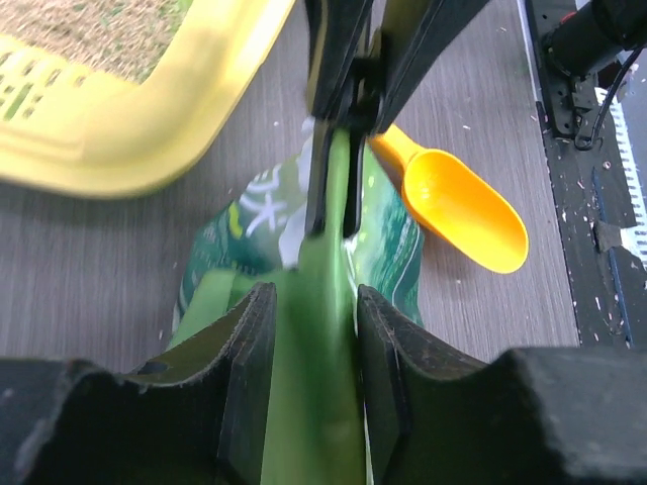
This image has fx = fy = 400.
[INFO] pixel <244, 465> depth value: 3.4in
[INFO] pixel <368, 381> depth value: 4.4in
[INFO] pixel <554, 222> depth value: 15.9in
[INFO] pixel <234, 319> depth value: 4.2in
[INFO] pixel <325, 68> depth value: 4.7in
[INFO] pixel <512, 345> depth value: 14.0in
